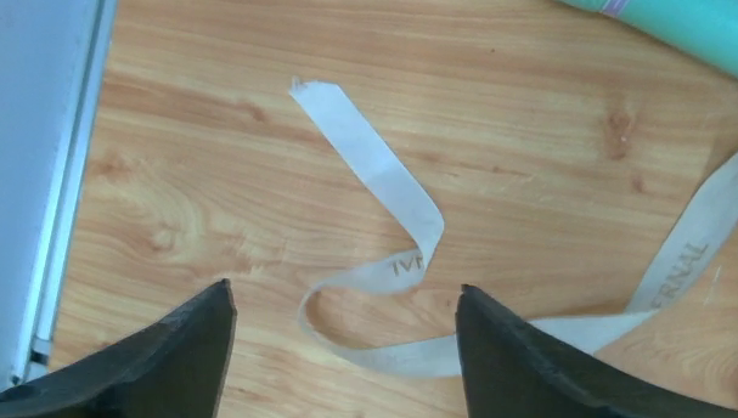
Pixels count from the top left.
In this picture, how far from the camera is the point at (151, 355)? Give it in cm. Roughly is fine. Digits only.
9

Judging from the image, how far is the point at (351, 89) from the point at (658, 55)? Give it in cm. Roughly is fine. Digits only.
17

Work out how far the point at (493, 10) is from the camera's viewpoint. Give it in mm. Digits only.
309

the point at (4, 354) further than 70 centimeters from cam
Nope

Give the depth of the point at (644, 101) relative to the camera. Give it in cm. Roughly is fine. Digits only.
29

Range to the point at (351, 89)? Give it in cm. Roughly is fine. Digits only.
32

